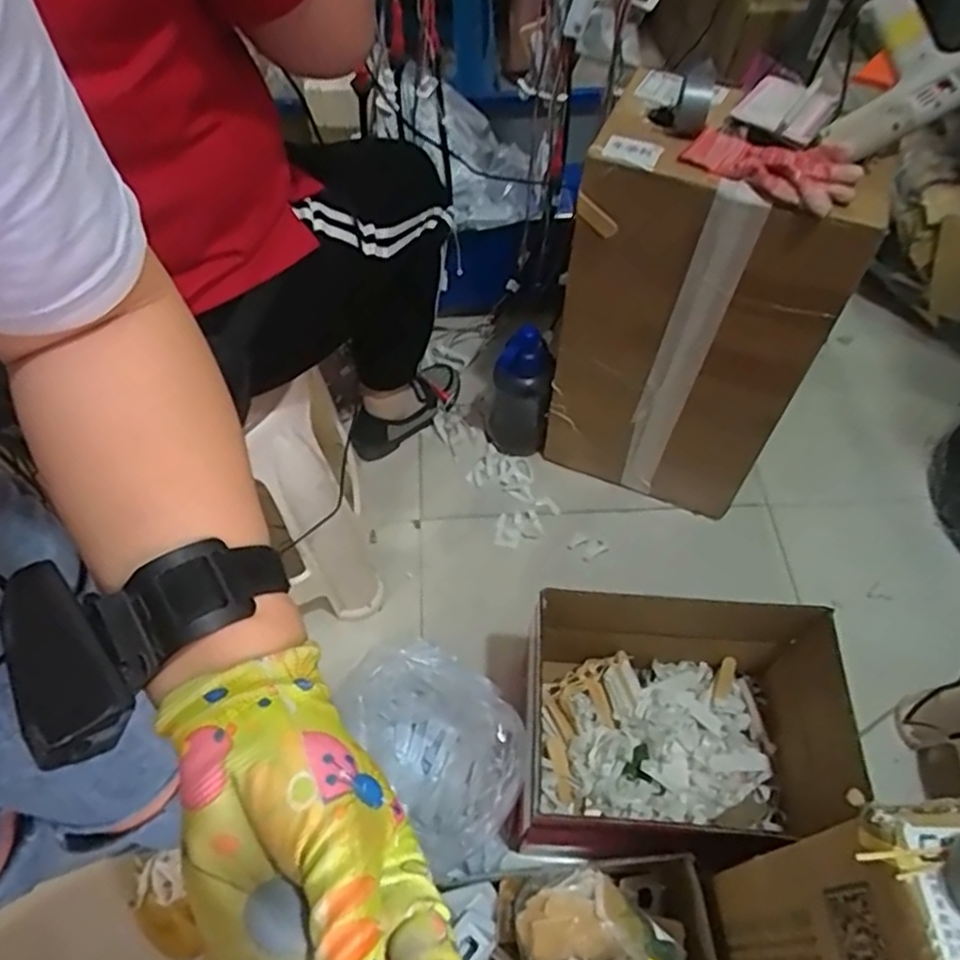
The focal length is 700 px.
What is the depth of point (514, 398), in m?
1.136
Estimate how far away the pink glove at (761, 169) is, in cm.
75.4
